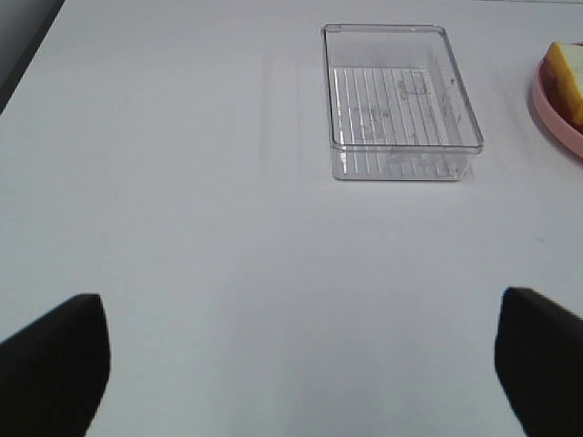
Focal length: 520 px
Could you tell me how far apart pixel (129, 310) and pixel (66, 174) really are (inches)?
6.2 in.

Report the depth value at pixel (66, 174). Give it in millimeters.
475 mm.

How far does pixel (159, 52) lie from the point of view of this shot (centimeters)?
59.3 cm.

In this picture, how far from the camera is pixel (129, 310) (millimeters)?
395 mm.

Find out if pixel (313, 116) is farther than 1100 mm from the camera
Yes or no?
No.

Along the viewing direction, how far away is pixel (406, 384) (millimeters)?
365 mm.

